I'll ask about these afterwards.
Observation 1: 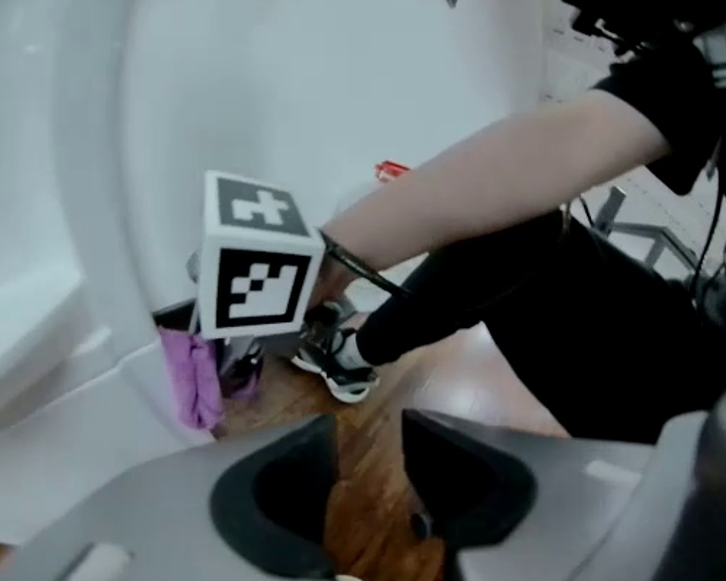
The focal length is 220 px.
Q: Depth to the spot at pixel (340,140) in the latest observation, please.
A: 63.0 cm.
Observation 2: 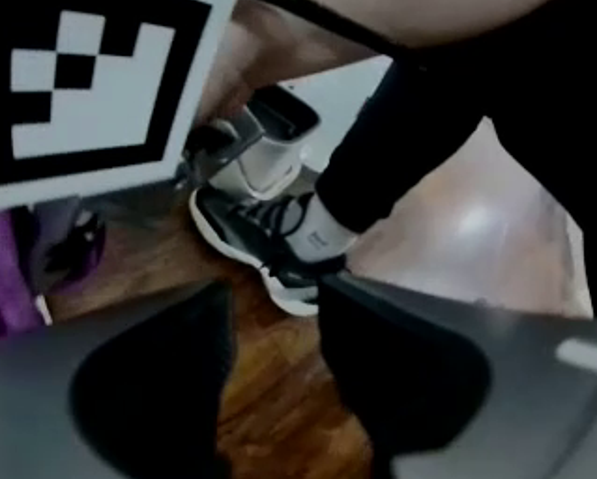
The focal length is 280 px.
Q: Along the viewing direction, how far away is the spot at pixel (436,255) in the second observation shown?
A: 59.8 cm.
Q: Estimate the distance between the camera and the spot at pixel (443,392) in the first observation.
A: 55.3 cm.
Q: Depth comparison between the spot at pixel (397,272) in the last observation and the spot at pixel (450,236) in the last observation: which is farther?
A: The spot at pixel (450,236) in the last observation.
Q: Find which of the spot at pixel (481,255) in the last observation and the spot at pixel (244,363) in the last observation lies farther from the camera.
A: The spot at pixel (481,255) in the last observation.
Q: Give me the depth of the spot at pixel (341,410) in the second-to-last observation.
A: 46.3 cm.
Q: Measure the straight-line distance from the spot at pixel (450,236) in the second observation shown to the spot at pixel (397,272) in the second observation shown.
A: 20.0 cm.
